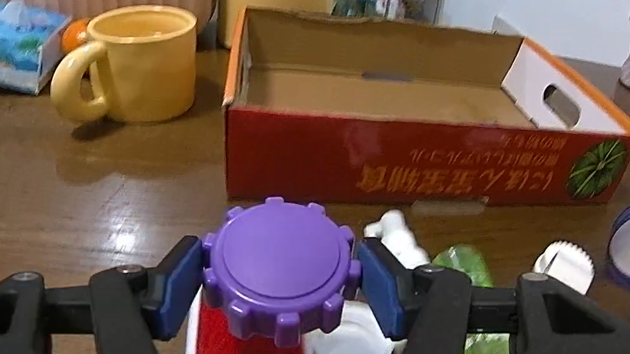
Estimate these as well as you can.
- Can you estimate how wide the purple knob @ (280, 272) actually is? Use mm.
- Approximately 45 mm
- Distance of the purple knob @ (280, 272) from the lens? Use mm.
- Approximately 132 mm
